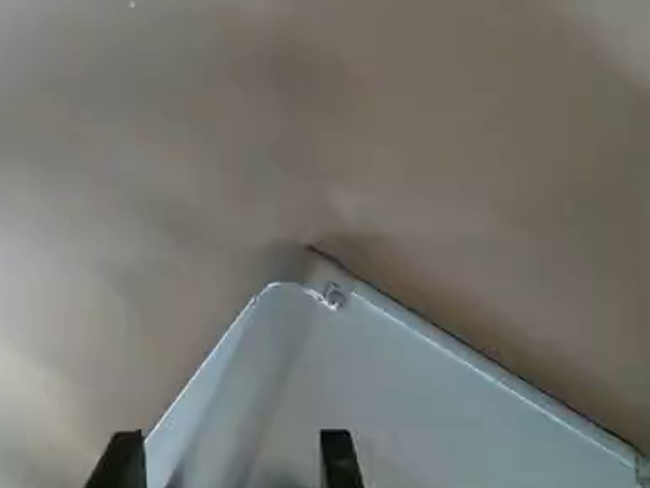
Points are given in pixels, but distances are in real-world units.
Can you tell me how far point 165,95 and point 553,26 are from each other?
111 millimetres

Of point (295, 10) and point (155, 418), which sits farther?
point (155, 418)

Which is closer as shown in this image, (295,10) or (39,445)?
(295,10)

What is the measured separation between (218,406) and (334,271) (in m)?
0.066

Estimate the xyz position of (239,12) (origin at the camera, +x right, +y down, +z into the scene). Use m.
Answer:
(-0.023, -0.063, 0.175)

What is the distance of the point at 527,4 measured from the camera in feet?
0.514

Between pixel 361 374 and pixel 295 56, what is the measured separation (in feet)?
0.298

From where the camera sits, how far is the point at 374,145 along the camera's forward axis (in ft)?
0.626

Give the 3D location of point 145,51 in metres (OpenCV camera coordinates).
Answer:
(-0.054, -0.058, 0.189)

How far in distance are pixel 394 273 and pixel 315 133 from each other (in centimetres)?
5.6

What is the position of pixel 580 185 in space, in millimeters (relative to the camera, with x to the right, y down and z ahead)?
(69, -16, 183)

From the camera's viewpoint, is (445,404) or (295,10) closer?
(295,10)

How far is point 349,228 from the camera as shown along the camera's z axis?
212 millimetres

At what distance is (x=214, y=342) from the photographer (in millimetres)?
267

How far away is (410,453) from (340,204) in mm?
77

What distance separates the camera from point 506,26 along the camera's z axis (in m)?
0.161

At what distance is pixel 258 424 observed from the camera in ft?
0.520

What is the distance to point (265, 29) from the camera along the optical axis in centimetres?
17.6

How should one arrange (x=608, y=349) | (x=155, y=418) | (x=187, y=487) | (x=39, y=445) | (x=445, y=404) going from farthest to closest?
(x=39, y=445) → (x=155, y=418) → (x=608, y=349) → (x=445, y=404) → (x=187, y=487)

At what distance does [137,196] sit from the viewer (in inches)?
8.95

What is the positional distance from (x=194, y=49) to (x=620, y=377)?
0.172 metres

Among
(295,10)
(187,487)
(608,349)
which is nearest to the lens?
(187,487)

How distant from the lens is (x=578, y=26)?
15.7 cm
